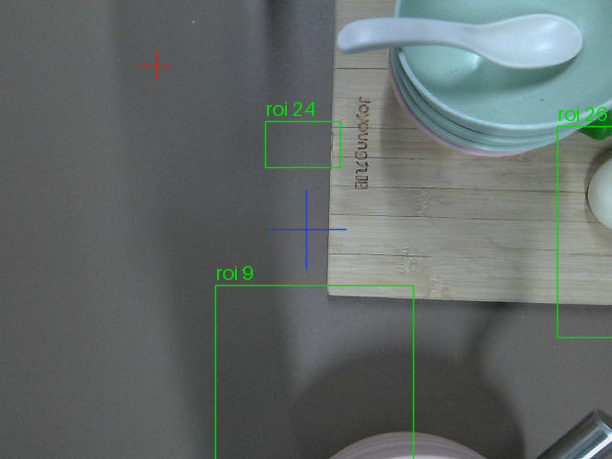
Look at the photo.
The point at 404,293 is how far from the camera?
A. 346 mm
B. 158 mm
A
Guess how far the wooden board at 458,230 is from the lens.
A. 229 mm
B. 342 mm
B
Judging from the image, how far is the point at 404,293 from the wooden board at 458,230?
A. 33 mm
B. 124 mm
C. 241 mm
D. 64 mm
D
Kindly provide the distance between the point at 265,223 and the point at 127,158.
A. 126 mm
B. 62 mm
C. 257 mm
A
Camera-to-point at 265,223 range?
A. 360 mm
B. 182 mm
A
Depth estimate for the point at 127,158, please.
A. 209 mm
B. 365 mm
B
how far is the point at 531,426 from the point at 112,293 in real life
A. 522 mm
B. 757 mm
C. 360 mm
C
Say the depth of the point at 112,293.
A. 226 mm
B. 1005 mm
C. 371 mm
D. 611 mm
C
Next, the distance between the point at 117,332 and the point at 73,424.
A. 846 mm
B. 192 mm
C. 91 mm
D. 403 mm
C
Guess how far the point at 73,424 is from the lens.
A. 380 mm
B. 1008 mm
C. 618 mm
A
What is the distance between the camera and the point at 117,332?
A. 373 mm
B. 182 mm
A
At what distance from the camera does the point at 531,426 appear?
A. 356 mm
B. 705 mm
A
